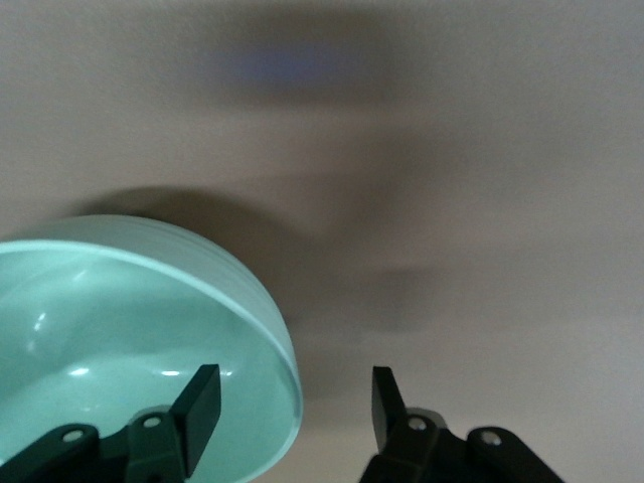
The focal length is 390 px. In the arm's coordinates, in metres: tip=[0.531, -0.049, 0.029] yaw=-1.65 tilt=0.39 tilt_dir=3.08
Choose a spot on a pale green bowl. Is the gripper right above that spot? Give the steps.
Pale green bowl: pixel (117, 304)
Where the gripper would land: (298, 384)
Offset right in the image ≈ -0.080 m
Offset up in the image ≈ 0.025 m
Image right, in the arm's axes = (cos(yaw), sin(yaw)) = (cos(-1.65), sin(-1.65)) = (-0.079, -0.997)
Image up, in the arm's axes = (-sin(yaw), cos(yaw)) = (0.997, -0.079)
Move = offset right × image right + offset up × image up = -0.080 × (-0.079, -0.997) + 0.025 × (0.997, -0.079) = (0.031, 0.078) m
Goal = tip + move = (0.531, -0.049) + (0.031, 0.078) = (0.562, 0.029) m
Distance to move = √(0.031² + 0.078²) = 0.084 m
Lined up (within 0.02 m)? 0.084 ≥ 0.02, so no
